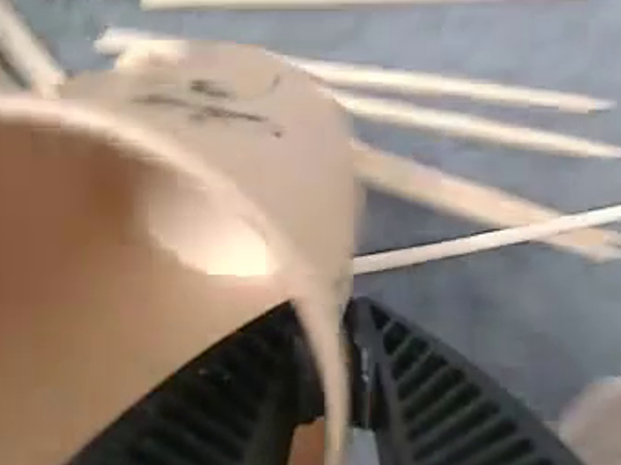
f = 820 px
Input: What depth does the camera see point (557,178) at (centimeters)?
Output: 30.7
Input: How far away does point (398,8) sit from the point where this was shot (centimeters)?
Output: 29.9
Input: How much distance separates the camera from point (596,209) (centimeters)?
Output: 30.9
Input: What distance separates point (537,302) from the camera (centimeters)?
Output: 29.9
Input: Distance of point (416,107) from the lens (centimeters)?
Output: 29.6
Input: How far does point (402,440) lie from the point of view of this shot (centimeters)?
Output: 10.2
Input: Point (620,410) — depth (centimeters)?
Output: 28.0
